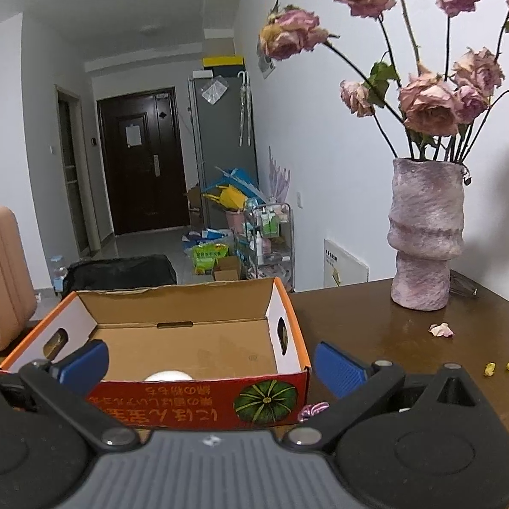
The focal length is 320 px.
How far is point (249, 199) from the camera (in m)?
2.279
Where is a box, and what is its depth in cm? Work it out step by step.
Location: (227, 267)
Endpoints: (213, 268), (240, 267)
Apparent size = √((240 - 213)² + (268 - 267)²) = 27 px
True size ≈ 20.0 cm
Distance = focal length × true size / apparent size = 320 × 20.0 / 27 = 237.0 cm
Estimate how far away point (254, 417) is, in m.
0.278
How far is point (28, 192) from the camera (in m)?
2.342
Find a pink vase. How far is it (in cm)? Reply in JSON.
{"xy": [427, 211], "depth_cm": 38.2}
